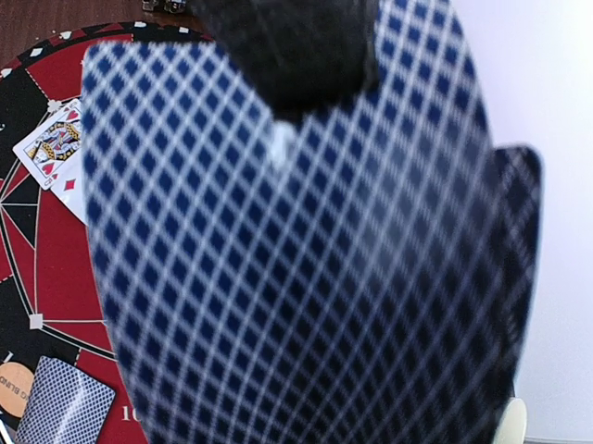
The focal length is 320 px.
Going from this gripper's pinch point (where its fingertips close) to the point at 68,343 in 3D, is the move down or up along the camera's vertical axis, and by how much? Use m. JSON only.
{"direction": "down", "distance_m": 0.047}

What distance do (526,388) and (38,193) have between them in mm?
825

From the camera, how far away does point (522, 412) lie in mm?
257

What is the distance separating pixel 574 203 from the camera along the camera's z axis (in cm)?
36.4

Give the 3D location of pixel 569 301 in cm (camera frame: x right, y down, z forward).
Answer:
(45.7, 13.9, 38.8)

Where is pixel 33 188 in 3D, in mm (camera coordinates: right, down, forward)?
(-239, -28, 210)

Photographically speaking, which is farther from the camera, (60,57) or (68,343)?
(60,57)

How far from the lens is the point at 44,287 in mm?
198

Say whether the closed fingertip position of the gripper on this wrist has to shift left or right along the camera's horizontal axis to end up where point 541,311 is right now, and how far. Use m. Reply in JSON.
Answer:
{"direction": "right", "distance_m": 0.429}

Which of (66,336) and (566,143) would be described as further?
(566,143)

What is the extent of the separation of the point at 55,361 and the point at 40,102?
24.5 centimetres

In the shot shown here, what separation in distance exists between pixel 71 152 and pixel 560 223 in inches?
25.70

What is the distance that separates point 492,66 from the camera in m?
0.418

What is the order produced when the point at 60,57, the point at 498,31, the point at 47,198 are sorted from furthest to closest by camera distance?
the point at 498,31 → the point at 60,57 → the point at 47,198

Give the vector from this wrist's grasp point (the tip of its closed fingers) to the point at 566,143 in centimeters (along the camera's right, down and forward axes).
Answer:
(40.7, -17.1, 26.2)

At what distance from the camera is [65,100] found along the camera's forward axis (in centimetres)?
24.0

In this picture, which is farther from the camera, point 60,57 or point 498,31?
point 498,31

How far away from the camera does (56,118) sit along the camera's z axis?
0.232 m

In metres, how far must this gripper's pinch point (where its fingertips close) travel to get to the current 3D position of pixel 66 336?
0.224

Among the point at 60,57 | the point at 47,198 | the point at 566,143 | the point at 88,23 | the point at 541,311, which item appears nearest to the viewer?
the point at 47,198

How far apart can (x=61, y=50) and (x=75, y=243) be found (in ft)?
0.736

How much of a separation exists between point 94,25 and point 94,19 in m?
0.012

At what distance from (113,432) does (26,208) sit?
0.678 ft

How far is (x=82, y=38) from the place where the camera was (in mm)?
261

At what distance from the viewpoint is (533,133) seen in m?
0.396

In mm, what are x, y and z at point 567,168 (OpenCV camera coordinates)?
(413, -79, 362)

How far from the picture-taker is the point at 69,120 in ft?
0.782
